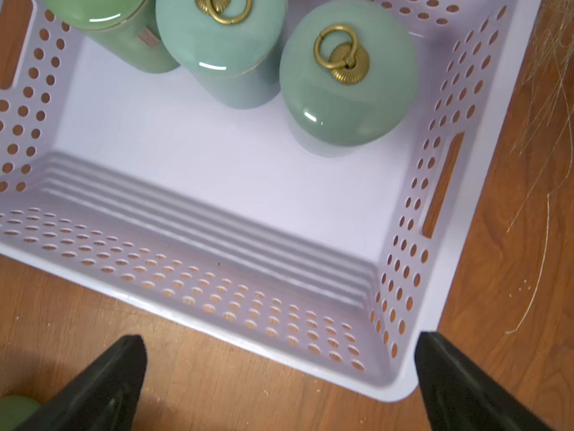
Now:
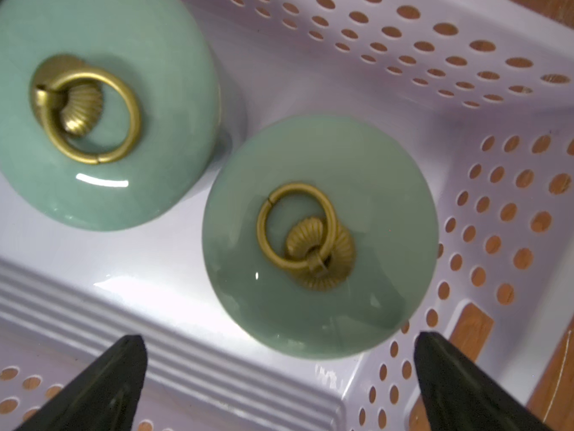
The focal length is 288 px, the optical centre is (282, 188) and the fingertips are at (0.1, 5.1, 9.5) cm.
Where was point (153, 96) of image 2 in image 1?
out of view
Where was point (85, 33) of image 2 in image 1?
out of view
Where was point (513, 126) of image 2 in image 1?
[469, 26]
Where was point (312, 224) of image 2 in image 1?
[344, 47]
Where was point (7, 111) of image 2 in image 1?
[179, 7]
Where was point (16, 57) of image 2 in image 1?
out of view
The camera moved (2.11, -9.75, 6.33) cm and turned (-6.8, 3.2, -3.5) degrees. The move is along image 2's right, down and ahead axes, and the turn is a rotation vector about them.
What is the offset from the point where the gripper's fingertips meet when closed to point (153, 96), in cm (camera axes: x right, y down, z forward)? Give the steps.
Same point in image 1: out of view, so can't triangulate
Depth ≈ 8.1 cm
Right of the camera ≈ -3.6 cm
Down from the camera ≈ -2.4 cm
From the fingertips = (right, down, depth) - fingertips = (-3.6, -2.4, 8.1) - (0.1, 5.1, 9.5) = (-3.7, -7.5, -1.4) cm
Between the fingers? no
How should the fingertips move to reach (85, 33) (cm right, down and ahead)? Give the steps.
Same point in image 1: out of view, so can't triangulate
Depth ≈ 8.0 cm
Right of the camera ≈ -5.4 cm
Down from the camera ≈ -4.0 cm
From the fingertips = (right, down, depth) - fingertips = (-5.4, -4.0, 8.0) - (0.1, 5.1, 9.5) = (-5.5, -9.1, -1.5) cm
Between the fingers? no
